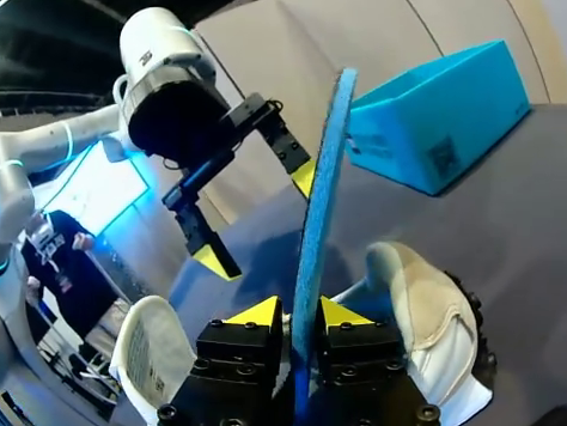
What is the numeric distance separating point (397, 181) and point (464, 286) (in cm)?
26.1

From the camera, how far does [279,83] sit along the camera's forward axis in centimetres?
151.6

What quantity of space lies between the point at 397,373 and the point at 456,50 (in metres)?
2.11

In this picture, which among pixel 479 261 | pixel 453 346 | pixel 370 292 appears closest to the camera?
pixel 453 346

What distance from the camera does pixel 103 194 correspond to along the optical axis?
5.583 ft

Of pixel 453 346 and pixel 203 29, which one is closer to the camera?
pixel 453 346

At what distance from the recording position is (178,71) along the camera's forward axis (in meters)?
0.15

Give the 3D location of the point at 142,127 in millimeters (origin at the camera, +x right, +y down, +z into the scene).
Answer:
(-98, -57, 147)

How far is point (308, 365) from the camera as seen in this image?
0.09 meters

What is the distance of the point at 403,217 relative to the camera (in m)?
0.31

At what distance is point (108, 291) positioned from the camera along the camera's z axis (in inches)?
43.98

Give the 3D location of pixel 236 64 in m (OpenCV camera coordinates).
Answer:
(-0.322, -0.961, 1.414)

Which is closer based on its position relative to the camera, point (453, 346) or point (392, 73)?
point (453, 346)

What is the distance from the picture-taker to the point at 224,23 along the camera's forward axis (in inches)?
52.09

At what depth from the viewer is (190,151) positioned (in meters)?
0.20

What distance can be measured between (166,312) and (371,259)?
107mm

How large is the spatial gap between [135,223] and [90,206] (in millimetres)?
453

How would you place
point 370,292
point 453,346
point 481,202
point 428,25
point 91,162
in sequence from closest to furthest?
point 453,346 < point 370,292 < point 481,202 < point 428,25 < point 91,162

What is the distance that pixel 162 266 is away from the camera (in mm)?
2100

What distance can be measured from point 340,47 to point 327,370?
1937 millimetres

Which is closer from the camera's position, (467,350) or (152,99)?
(467,350)

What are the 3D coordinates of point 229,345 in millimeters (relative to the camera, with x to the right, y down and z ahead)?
(-19, 46, 77)

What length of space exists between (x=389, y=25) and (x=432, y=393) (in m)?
2.01
